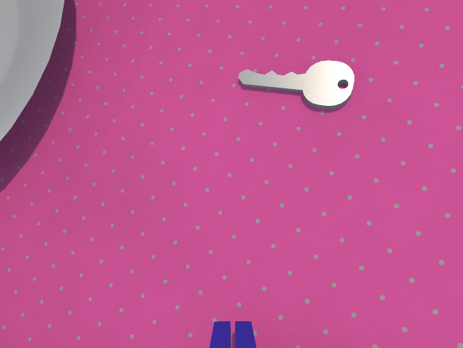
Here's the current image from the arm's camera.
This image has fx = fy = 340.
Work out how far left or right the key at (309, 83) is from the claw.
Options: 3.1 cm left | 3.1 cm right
3.1 cm right
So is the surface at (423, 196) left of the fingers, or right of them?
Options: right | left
right
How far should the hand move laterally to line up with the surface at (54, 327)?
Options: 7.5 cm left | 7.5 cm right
7.5 cm left
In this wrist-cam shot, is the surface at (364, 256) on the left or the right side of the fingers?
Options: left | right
right
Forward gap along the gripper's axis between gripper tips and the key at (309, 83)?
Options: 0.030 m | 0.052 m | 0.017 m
0.052 m
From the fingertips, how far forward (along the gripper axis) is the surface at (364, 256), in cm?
1.1 cm
